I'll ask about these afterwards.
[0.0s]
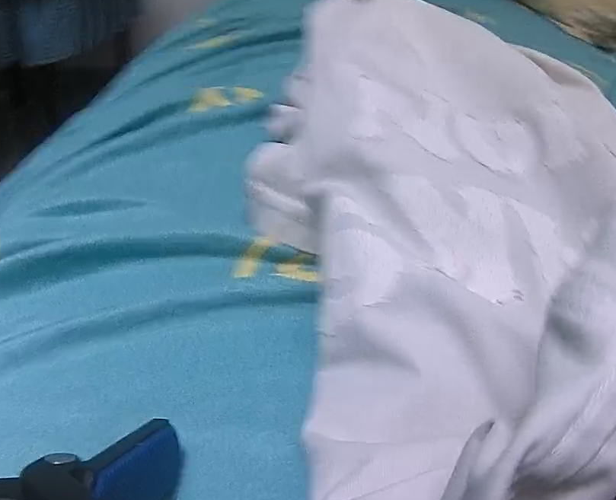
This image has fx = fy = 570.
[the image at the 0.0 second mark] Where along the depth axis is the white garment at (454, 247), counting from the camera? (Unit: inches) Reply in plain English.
I'd say 7.7 inches.
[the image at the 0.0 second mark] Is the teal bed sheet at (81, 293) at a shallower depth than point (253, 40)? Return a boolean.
true
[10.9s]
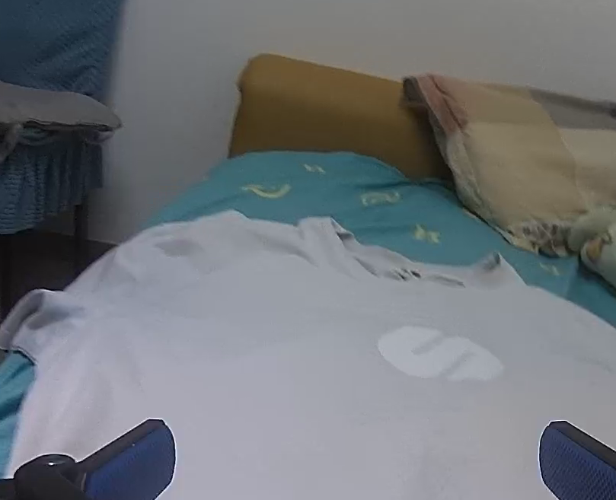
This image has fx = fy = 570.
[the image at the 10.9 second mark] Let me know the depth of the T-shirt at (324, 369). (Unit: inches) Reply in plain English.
14.8 inches or so.
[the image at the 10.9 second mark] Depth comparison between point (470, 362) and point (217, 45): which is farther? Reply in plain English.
Point (217, 45) is further away.
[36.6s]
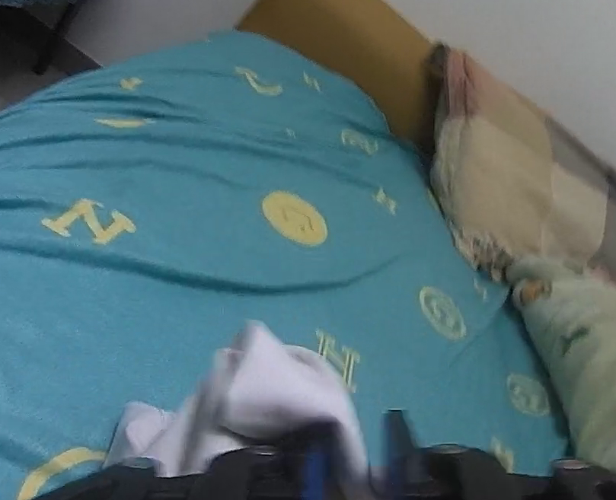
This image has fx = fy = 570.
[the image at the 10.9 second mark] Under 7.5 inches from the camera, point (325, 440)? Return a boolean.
false
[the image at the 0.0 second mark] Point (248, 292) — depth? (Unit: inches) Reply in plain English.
Maybe 9.6 inches.
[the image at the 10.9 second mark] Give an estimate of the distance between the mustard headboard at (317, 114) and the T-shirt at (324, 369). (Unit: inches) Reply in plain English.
approx 31.0 inches
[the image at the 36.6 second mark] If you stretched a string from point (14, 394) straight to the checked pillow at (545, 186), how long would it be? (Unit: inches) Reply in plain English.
Around 36.9 inches, point to point.
